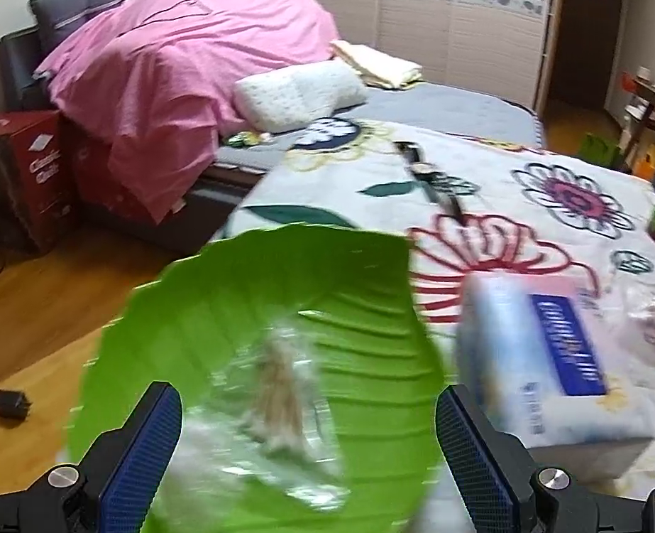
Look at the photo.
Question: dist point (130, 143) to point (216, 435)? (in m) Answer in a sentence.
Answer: They're about 1.39m apart.

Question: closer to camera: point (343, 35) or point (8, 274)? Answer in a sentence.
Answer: I'd say point (8, 274).

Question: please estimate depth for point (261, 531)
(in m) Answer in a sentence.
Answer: It's 0.16m away.

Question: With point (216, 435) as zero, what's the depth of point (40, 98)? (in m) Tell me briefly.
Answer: 1.30m farther.

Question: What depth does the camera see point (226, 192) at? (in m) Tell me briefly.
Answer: 1.33m from the camera.

